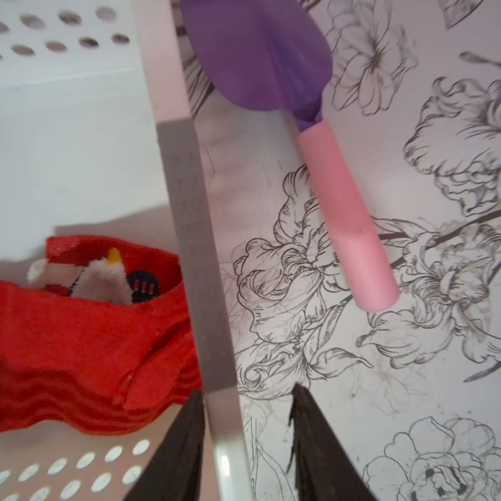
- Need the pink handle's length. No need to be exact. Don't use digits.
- Ten centimetres
